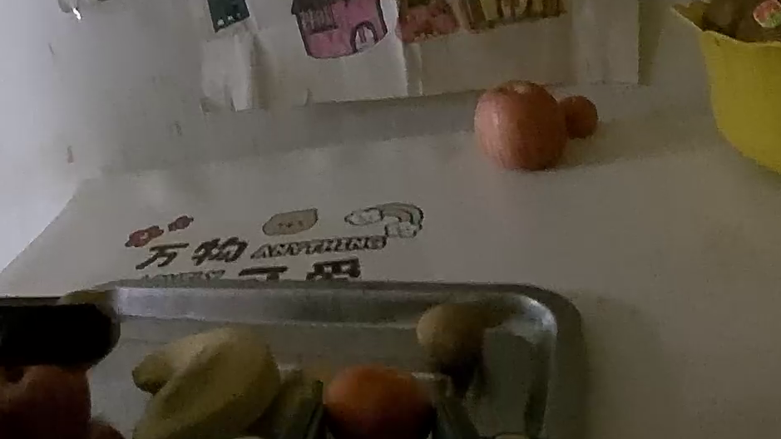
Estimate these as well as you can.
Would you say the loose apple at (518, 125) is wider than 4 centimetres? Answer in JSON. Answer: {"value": true}
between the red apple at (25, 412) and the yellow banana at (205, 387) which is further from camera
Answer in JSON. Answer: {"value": "red apple"}
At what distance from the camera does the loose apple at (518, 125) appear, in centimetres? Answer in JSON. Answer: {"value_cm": 39.5}
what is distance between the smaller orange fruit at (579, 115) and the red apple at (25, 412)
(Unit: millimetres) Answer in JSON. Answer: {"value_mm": 410}
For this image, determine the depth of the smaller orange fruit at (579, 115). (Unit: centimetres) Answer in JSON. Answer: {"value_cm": 43.7}
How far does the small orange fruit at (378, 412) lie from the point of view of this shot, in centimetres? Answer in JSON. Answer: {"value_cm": 13.1}
